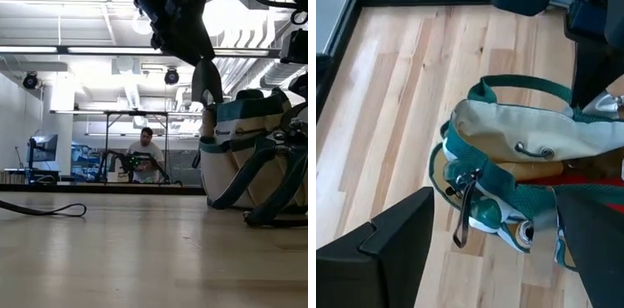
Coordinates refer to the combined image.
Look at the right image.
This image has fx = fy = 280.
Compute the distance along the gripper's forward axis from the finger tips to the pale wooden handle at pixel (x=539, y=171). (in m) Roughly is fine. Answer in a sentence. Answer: Measured along the approach axis, the fingertips are short of the pale wooden handle at pixel (x=539, y=171) by 0.12 metres.
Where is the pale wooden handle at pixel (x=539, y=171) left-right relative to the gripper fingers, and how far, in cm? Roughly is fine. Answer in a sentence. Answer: The off-center distance of the pale wooden handle at pixel (x=539, y=171) from the gripper centerline is 5 centimetres to the right.
